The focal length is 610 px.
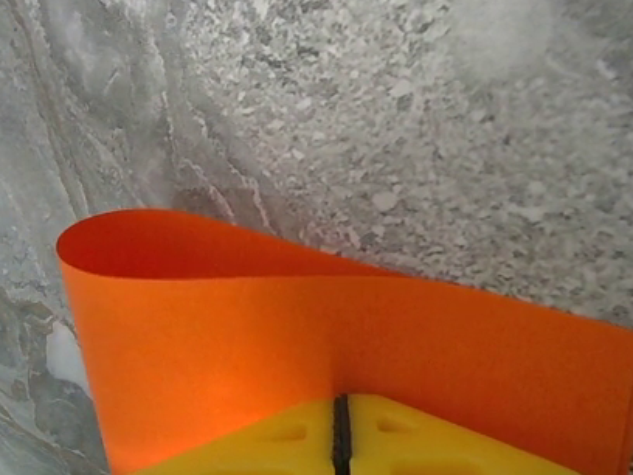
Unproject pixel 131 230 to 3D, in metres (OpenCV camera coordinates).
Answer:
(-0.033, -0.001, 0.110)

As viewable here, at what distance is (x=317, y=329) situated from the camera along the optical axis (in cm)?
9.1

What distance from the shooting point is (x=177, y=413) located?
0.113 meters

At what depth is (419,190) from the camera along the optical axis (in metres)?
0.078

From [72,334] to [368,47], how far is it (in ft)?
0.344

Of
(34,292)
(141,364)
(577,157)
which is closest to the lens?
(577,157)

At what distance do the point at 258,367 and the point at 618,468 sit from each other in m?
0.053

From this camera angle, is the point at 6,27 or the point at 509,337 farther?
the point at 6,27

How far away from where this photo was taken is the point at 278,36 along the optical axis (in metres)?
0.085

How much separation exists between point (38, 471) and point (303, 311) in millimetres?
130

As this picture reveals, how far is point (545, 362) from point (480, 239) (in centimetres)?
1.7

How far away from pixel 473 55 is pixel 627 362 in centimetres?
3.9

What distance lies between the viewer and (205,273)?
0.341 ft

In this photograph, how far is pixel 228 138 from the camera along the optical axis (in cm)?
9.7

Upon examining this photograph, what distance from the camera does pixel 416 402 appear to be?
87 mm

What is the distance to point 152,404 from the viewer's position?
116mm

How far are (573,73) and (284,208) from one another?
4.6cm

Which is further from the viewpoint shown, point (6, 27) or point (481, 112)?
point (6, 27)

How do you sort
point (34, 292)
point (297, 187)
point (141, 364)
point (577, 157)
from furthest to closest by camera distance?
point (34, 292) > point (141, 364) > point (297, 187) > point (577, 157)

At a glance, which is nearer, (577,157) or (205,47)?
(577,157)

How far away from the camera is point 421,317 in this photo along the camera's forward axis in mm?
82

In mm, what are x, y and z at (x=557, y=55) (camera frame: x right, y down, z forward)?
(26, -20, 63)

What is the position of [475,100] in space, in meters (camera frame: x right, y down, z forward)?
(0.019, -0.016, 0.070)
